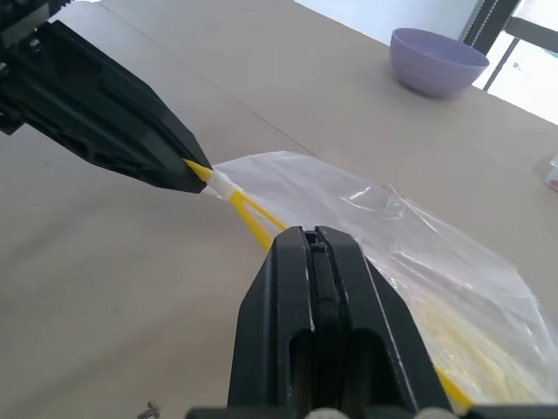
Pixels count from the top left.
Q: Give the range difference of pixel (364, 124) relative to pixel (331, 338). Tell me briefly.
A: Approximately 30.1 cm.
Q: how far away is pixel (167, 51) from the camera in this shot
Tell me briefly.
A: 40.2 cm.
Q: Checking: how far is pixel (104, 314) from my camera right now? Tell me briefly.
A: About 16.2 cm.
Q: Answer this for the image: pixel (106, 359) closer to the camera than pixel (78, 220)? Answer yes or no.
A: yes
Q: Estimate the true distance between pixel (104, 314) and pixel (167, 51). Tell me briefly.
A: It's about 34.2 cm.
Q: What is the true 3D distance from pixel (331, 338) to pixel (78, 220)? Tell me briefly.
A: Best guess: 18.5 cm.
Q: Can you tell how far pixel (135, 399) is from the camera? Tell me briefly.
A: Approximately 13.9 cm.
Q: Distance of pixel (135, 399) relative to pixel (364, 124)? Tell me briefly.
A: roughly 31.8 cm
